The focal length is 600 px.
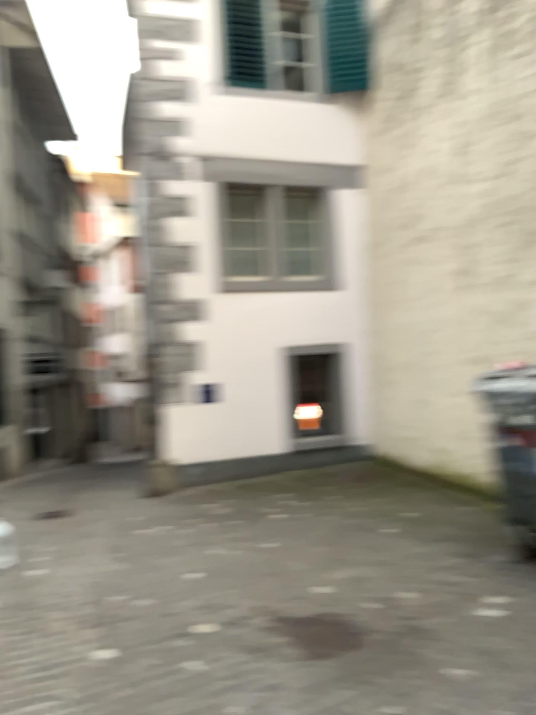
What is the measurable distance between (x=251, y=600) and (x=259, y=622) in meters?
0.35

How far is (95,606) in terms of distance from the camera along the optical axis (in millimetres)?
4113

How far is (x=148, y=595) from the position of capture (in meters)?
4.20

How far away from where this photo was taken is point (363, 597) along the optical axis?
3.73 meters

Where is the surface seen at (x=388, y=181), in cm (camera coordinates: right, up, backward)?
(51, 74, -259)

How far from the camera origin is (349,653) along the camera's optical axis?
3.06 metres

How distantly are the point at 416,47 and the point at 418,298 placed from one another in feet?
3.60

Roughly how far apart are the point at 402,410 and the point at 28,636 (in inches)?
118

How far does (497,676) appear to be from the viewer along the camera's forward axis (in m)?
2.70

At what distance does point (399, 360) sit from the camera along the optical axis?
2.21 m

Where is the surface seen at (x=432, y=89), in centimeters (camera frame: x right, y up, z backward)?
(53, 86, -196)

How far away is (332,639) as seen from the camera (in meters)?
3.23

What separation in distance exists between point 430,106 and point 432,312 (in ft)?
2.24

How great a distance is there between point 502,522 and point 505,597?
1.17 m

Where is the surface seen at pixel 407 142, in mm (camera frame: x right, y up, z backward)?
(502, 772, -2191)

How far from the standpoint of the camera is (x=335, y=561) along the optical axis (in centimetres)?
445

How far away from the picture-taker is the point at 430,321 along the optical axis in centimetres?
185
